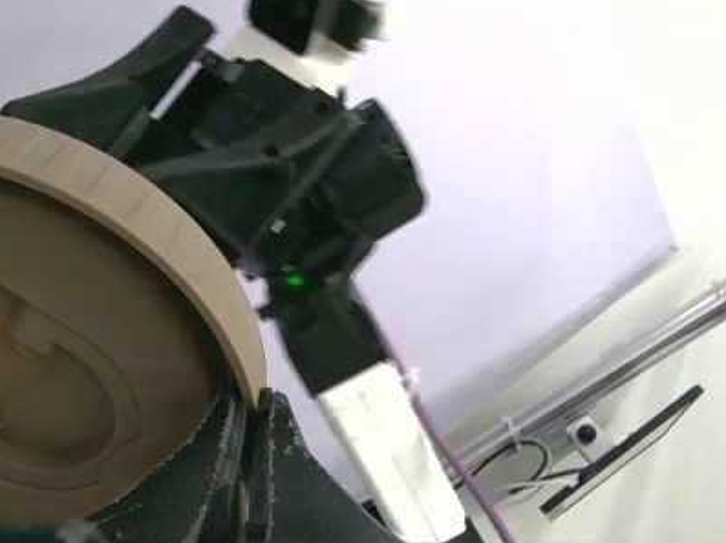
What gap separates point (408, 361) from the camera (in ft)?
2.865

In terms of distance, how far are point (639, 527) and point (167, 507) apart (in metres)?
1.215

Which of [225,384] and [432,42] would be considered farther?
[432,42]

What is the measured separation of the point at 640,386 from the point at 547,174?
1.215 feet

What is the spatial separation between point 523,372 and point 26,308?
853 millimetres

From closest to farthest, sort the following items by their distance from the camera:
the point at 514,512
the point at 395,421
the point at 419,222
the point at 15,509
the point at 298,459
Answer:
the point at 298,459 < the point at 15,509 < the point at 395,421 < the point at 419,222 < the point at 514,512

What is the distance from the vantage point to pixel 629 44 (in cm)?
82.0

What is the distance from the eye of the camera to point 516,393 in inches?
37.36

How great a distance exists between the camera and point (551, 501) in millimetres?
751

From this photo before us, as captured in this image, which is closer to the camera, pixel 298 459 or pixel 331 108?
pixel 298 459

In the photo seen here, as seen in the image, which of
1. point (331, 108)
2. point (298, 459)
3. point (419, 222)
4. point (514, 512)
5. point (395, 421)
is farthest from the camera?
point (514, 512)

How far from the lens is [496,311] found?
887mm

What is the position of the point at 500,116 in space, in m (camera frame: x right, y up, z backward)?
(0.144, 0.165, -0.795)

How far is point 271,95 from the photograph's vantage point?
32.6 centimetres

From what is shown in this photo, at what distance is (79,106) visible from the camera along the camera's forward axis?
278 millimetres

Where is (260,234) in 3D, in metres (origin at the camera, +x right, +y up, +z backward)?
(-0.044, 0.015, -0.305)

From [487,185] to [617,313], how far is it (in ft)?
0.891

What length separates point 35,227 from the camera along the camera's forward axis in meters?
0.132

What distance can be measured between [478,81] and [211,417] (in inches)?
27.74

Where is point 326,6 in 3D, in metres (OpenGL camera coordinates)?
(-0.017, 0.119, -0.331)

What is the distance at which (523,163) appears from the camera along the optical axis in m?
0.825

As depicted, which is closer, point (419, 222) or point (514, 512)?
point (419, 222)

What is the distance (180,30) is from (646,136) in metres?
0.678
